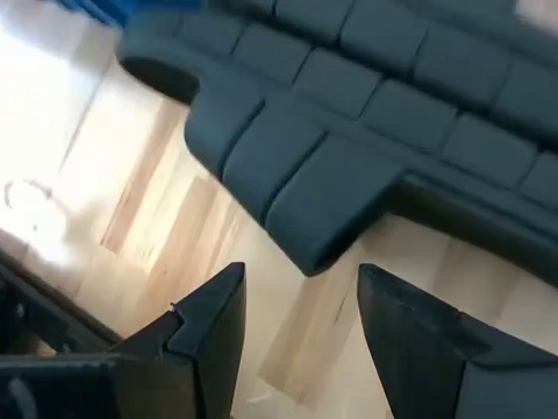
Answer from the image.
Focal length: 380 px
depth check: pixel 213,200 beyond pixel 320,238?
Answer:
Yep.
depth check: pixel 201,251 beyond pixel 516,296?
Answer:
Yep.
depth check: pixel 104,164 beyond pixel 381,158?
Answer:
Yep.
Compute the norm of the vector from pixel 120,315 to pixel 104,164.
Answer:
Roughly 10.0 cm.
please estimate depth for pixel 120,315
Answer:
Roughly 23.8 cm.
